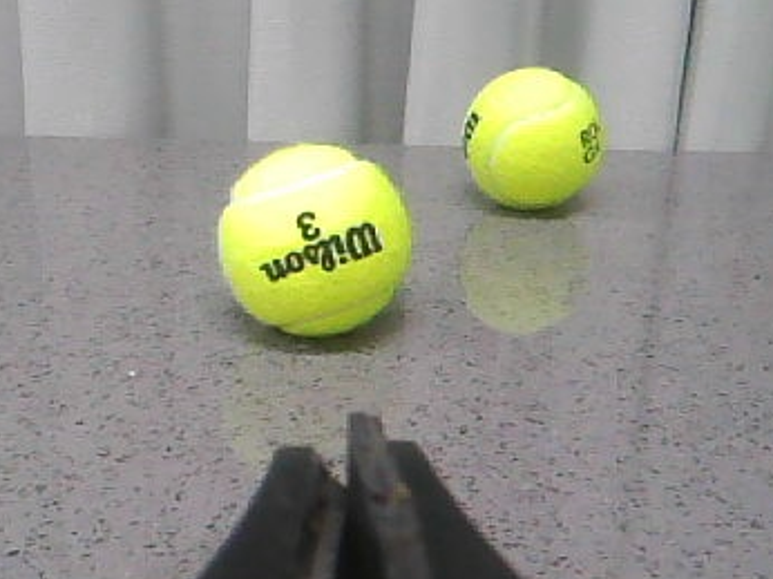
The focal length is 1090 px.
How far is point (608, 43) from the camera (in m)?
0.654
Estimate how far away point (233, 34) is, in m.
0.665
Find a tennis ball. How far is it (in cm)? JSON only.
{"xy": [311, 233], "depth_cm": 37.3}
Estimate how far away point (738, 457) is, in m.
0.327
